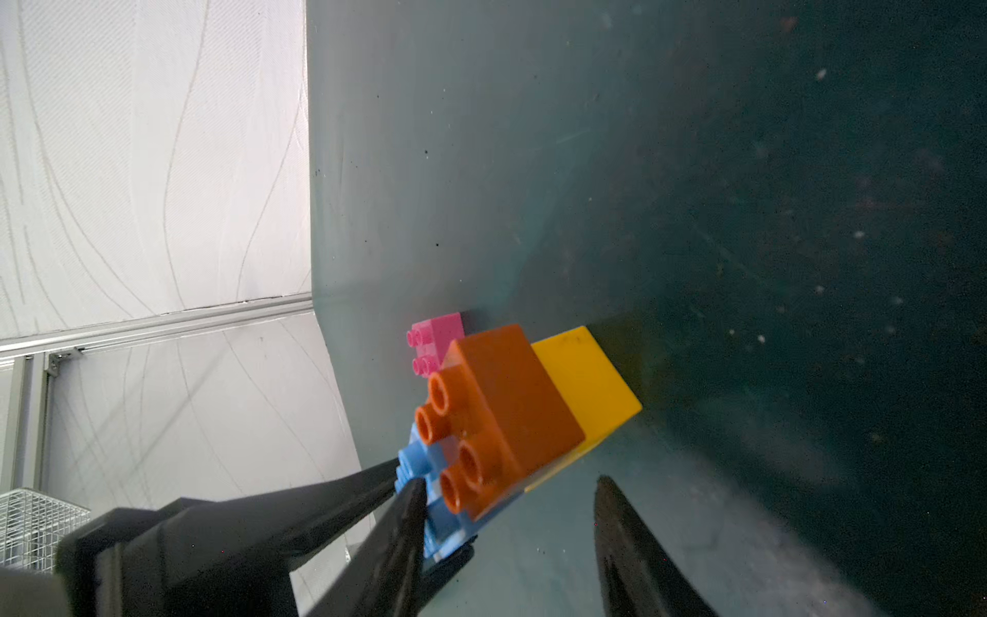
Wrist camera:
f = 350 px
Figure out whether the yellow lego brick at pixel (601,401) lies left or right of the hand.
Right.

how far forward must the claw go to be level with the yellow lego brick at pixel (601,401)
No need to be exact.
2 cm.

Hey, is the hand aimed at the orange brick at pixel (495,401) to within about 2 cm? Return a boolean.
False

